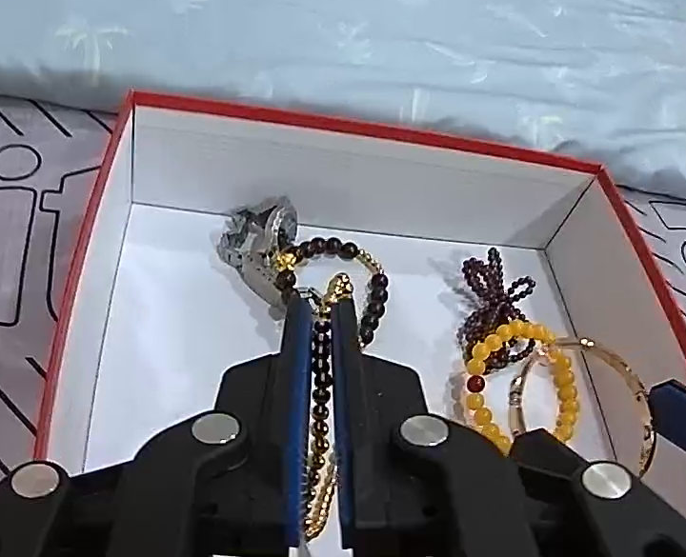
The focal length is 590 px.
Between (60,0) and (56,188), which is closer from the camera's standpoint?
(56,188)

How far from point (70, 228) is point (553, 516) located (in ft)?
0.758

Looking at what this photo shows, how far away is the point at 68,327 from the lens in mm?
152

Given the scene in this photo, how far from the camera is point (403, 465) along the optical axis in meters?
0.078

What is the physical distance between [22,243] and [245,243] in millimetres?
100

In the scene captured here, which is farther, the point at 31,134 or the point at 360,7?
the point at 360,7

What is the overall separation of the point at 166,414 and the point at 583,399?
18.5cm

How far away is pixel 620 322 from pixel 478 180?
0.315ft

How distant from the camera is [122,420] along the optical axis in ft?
0.650

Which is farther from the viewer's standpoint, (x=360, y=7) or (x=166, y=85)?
(x=360, y=7)

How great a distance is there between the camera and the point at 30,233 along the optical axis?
232 millimetres

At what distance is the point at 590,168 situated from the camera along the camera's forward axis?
0.270 metres

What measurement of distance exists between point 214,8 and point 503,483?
0.321 m

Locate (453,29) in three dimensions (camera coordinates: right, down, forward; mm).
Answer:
(80, -173, 381)

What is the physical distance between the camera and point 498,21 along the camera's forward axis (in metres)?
0.413

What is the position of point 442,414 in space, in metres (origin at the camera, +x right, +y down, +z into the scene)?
(0.041, 0.057, 0.236)

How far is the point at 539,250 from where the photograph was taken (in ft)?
1.034

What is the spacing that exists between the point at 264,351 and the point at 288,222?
0.060 m

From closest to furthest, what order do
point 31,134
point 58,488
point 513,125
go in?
point 58,488, point 31,134, point 513,125

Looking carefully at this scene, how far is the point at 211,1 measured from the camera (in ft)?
1.036

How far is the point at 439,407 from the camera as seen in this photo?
23.8 centimetres

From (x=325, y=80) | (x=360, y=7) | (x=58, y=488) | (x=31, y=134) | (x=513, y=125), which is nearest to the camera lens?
(x=58, y=488)

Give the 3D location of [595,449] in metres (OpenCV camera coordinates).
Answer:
(0.114, 0.082, 0.243)
